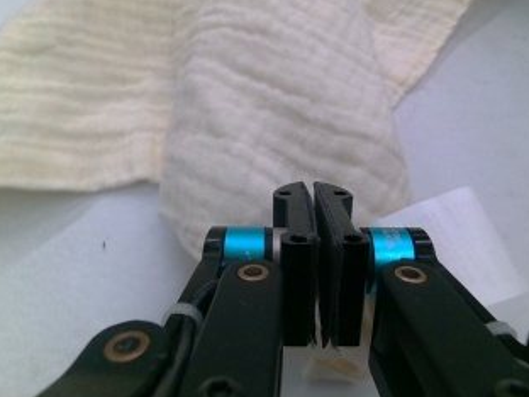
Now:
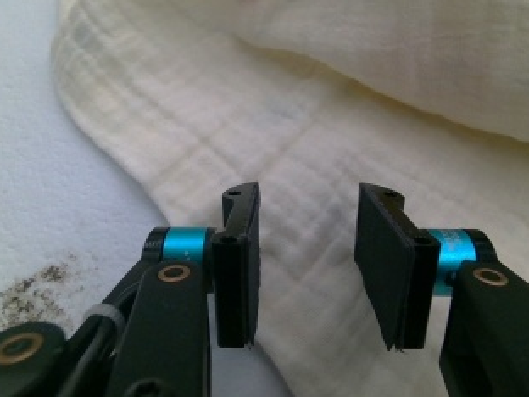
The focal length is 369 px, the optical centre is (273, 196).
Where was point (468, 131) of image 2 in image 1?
hidden
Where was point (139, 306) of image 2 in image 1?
on the gripper
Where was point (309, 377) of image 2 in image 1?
out of view
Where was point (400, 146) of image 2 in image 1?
hidden
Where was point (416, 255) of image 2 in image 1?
on the gripper
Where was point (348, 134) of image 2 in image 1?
hidden
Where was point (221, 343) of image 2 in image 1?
on the gripper
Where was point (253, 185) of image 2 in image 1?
on the gripper
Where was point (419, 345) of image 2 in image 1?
on the gripper
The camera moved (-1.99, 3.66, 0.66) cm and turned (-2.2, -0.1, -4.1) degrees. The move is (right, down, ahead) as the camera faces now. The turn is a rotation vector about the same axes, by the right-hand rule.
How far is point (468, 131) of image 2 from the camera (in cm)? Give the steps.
Same point in image 1: hidden, so can't triangulate
Depth by eye ≈ 12.1 cm
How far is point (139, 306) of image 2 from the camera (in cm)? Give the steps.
Same point in image 1: it moves with the camera, so can't triangulate
Depth by eye ≈ 5.8 cm
